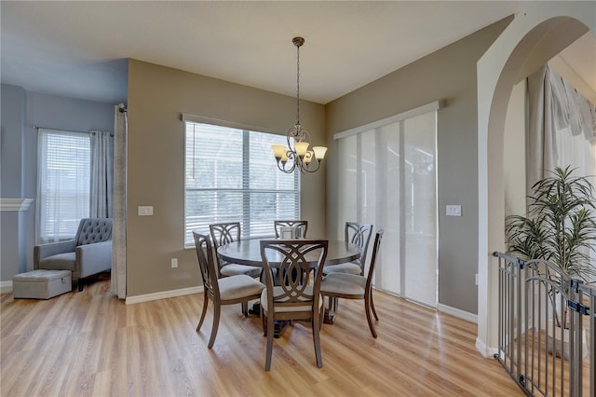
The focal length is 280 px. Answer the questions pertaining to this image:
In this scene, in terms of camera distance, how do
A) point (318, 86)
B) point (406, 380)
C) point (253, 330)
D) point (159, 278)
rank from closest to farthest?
point (406, 380) → point (253, 330) → point (159, 278) → point (318, 86)

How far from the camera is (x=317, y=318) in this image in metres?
2.12

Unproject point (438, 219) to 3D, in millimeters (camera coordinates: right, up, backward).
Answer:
(1583, -237, -3164)

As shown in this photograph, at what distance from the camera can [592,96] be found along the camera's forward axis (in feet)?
13.4

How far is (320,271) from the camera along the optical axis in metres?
2.04

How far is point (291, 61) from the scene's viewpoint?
346 centimetres

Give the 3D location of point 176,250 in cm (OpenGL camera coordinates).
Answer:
(-159, -68, -368)

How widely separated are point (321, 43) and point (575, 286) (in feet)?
9.52

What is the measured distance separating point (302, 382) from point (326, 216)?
3212 millimetres

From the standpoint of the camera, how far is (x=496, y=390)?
70.9 inches

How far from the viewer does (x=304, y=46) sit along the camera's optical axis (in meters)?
3.10

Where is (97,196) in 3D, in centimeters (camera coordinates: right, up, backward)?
(-334, 4, -466)

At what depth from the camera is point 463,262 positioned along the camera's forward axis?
2.91 meters

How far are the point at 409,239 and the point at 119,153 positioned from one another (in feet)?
12.4

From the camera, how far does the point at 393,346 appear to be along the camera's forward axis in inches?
92.2

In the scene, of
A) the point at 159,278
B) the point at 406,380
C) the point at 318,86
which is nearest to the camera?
the point at 406,380

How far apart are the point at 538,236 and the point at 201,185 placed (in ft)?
12.3

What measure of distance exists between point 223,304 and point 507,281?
2.21m

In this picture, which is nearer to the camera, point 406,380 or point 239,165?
point 406,380

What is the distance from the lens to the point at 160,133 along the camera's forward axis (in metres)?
3.57

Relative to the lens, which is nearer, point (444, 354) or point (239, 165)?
point (444, 354)

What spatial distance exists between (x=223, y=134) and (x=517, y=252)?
3.68m

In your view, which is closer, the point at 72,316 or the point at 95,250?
the point at 72,316
